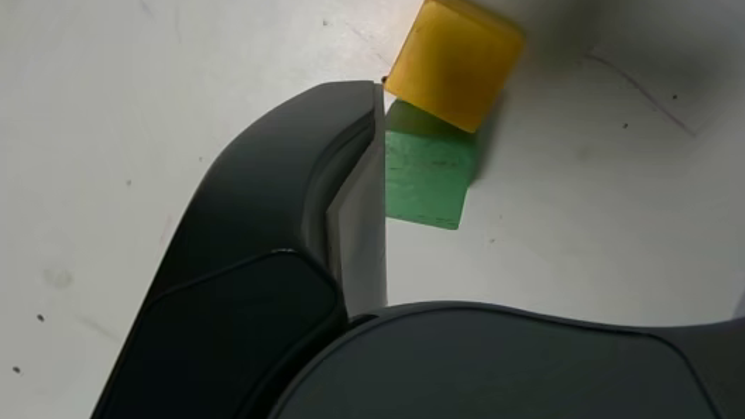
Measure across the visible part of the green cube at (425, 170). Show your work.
Physical size ≈ 4.5 cm
Edge pixels: (416, 221), (436, 119)
Size in pixels = sqrt((436 - 416)^2 + (221 - 119)^2) = 104 px
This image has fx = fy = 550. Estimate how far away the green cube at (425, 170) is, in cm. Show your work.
Distance from the camera = focal length * physical size / size in pixels = 550 * 4.5 / 104 = 23.8 cm
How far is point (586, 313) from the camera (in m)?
0.281
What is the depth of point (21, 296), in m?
0.359
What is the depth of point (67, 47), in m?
0.284
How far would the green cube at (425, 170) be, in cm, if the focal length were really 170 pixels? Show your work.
Distance from the camera = focal length * physical size / size in pixels = 170 * 4.5 / 104 = 7.4 cm
